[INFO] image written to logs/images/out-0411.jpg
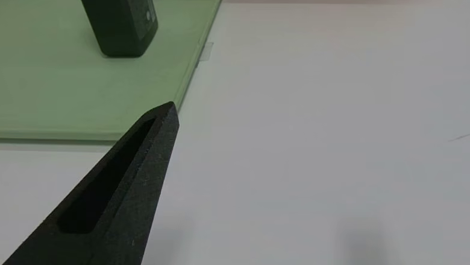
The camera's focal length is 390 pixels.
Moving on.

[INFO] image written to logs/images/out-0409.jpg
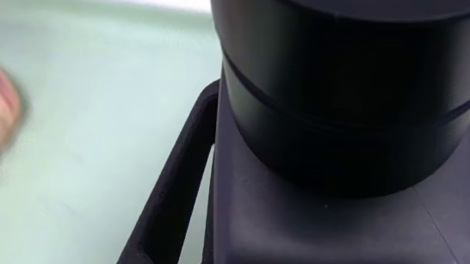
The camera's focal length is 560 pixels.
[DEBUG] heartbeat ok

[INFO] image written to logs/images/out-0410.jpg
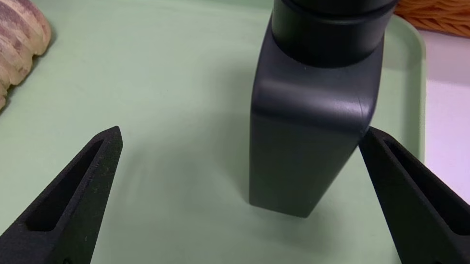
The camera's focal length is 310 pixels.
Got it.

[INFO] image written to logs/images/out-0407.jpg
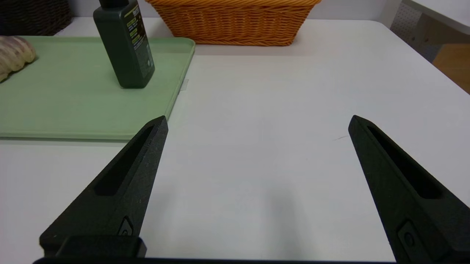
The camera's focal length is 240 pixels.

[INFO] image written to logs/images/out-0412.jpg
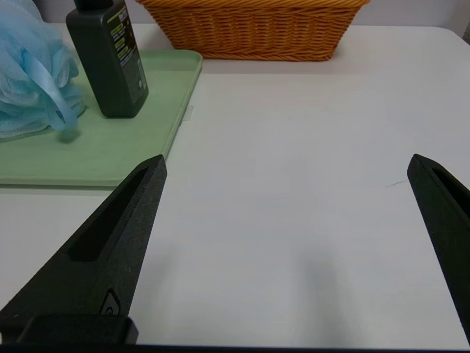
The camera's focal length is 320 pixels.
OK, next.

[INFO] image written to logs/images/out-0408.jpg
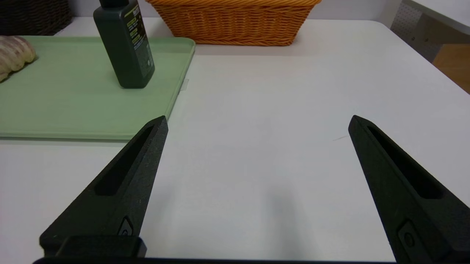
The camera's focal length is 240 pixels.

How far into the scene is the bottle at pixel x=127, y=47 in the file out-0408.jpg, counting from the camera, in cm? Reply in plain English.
Its depth is about 29.3 cm.
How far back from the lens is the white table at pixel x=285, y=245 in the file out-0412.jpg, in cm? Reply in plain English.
22.0 cm from the camera.
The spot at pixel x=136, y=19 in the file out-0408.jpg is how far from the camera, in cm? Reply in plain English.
It's roughly 29.7 cm from the lens.
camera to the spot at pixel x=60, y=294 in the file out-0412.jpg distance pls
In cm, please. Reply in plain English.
I'd say 6.3 cm.
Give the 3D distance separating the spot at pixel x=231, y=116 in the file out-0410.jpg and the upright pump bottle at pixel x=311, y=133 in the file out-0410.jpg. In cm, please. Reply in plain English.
Approximately 11.8 cm.
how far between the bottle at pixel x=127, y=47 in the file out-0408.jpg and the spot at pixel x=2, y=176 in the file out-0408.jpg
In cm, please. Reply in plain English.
Around 18.4 cm, point to point.
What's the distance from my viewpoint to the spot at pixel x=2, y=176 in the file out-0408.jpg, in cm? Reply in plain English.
The spot at pixel x=2, y=176 in the file out-0408.jpg sits about 22.9 cm away.
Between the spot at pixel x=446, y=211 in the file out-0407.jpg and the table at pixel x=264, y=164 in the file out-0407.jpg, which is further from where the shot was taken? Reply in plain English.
The table at pixel x=264, y=164 in the file out-0407.jpg is further.
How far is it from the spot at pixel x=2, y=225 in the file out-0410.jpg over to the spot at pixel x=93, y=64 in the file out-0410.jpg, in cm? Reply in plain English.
Roughly 12.8 cm in a straight line.
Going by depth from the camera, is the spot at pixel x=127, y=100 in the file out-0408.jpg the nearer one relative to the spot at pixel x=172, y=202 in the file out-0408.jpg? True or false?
False
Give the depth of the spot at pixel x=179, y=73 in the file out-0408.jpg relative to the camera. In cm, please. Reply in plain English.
About 36.7 cm from the camera.
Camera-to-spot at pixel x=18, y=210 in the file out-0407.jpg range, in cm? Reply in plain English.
It's about 20.2 cm away.
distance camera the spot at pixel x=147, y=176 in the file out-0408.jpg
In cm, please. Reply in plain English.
Its depth is about 9.2 cm.
